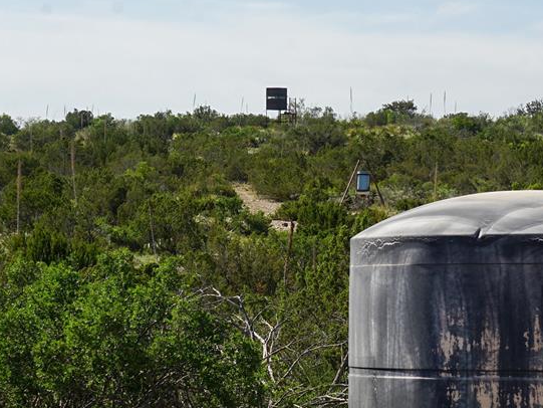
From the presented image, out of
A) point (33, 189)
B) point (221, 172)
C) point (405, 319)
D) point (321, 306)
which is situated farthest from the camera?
point (221, 172)

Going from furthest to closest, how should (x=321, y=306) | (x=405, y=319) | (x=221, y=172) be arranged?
(x=221, y=172) > (x=321, y=306) > (x=405, y=319)

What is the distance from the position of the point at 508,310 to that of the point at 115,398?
13.7 ft

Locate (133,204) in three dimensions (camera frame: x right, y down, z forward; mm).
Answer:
(-3779, 18, 36432)

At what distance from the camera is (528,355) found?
11.4 metres

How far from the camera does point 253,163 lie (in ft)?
152

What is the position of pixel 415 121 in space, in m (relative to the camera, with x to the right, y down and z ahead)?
(7.11, -4.11, 64.65)

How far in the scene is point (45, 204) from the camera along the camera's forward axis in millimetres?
35907

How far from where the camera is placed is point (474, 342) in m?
11.5

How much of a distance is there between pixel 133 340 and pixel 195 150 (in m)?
38.4

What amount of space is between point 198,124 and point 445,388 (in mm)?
53850

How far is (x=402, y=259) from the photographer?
1207cm

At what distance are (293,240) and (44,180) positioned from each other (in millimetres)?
15510

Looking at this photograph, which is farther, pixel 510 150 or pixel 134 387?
pixel 510 150

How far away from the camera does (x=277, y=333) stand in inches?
617

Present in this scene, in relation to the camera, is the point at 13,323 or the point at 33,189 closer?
the point at 13,323

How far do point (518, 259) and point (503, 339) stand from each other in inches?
28.2

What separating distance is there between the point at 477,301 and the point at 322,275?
326 inches

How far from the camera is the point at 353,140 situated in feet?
177

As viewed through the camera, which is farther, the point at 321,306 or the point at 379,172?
the point at 379,172

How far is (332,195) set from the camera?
3939 centimetres

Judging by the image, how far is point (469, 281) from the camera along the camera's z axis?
11617 millimetres

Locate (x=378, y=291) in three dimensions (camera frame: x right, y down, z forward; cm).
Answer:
(101, 83, 1229)
